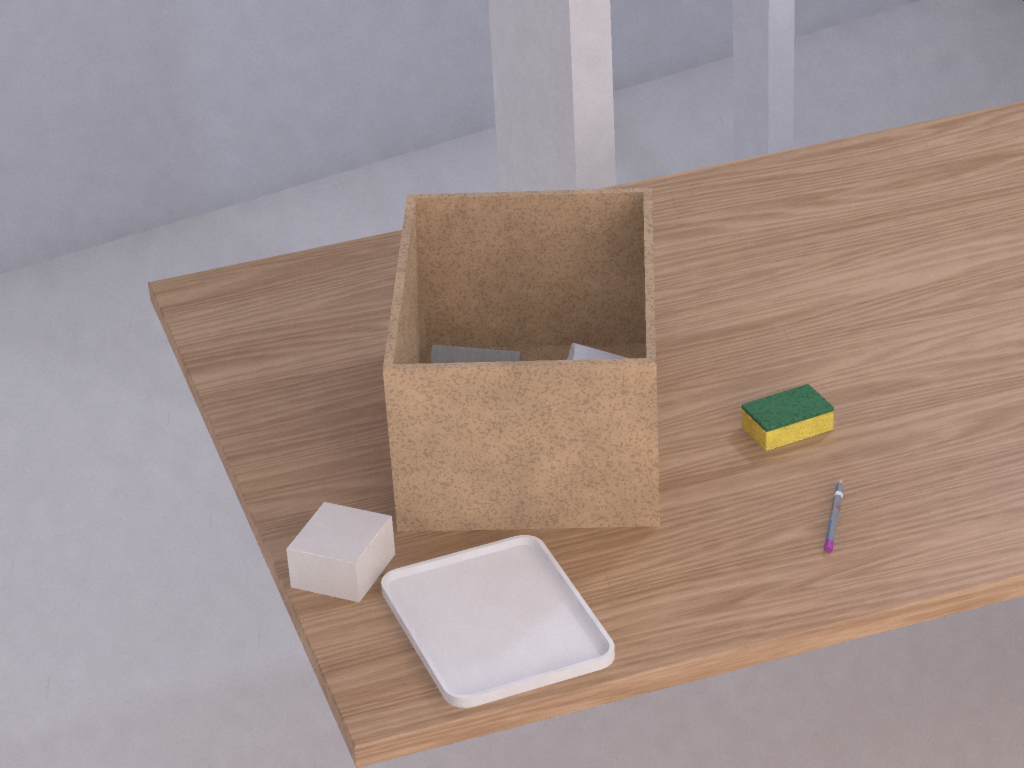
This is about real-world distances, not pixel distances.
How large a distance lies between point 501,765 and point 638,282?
98.7 centimetres

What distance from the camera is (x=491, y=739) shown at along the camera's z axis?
3966 mm

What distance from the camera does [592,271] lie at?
10.614 ft

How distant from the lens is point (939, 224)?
351.2 cm

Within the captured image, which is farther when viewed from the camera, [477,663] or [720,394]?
[720,394]

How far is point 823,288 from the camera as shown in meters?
3.387

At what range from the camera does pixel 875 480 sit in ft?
9.901

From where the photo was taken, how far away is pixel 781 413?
308.5cm

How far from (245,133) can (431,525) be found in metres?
2.538

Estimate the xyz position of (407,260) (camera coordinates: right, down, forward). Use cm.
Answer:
(-12.3, -14.5, 306.9)

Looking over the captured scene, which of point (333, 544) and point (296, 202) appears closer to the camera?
point (333, 544)

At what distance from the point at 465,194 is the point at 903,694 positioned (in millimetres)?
1267

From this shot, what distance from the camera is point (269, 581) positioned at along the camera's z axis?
433.2 cm

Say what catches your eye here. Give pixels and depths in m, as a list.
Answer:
- pencil [834, 517]: 2.945 m
- box [341, 551]: 2.860 m

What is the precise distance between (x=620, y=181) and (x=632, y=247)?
88.39 inches

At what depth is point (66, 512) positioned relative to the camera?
14.861ft

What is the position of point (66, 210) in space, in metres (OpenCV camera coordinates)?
(-0.898, -0.350, 5.252)

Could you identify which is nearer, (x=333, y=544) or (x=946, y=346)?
(x=333, y=544)
